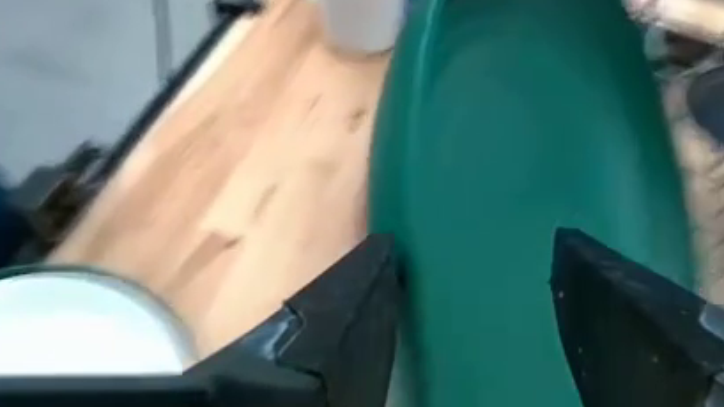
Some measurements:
1. Kindly provide the distance between the spot at pixel [169, 347] and the spot at pixel [199, 48].
a. 62.9 inches
b. 134.5 inches
c. 13.8 inches
d. 29.5 inches
c
2. What's the depth of the spot at pixel [153, 275] in this frame?
a. 11.0 inches
b. 19.4 inches
b
3. Which is at less depth: the spot at pixel [625, 140] or the spot at pixel [671, 308]?
a. the spot at pixel [625, 140]
b. the spot at pixel [671, 308]
b
4. In this image, which is closer: the spot at pixel [169, 347] or the spot at pixel [199, 48]?
a. the spot at pixel [169, 347]
b. the spot at pixel [199, 48]
a
5. depth from camera for the spot at pixel [18, 64]
a. 65.1 inches
b. 39.6 inches
a
